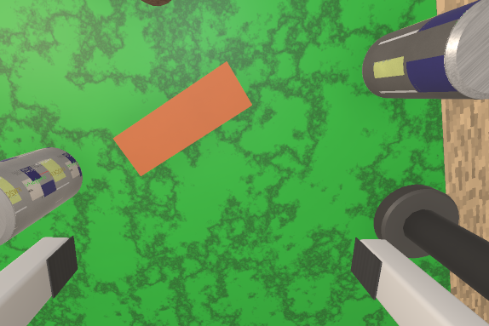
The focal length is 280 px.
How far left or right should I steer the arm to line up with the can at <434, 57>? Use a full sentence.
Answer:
In the left-right direction, the can at <434, 57> is displaced from the claw by 0.155 m to the right.
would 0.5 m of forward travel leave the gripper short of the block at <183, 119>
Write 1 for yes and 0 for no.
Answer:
0
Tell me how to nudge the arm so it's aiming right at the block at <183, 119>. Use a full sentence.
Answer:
To line the gripper up with the block at <183, 119>, it should move 0.033 m to the left and 0.040 m up.
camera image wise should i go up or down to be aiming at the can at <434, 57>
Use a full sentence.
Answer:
Going by the hand-eye camera, the hand must shift toward the can at <434, 57> up.
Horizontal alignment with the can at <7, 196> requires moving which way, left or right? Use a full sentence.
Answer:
The can at <7, 196> is positioned to the gripper's left.
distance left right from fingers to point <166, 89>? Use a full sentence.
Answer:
The side offset from the fingertips to point <166, 89> works out to 0.054 m to the left.
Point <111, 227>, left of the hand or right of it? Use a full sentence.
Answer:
Point <111, 227> is positioned to the gripper's left.
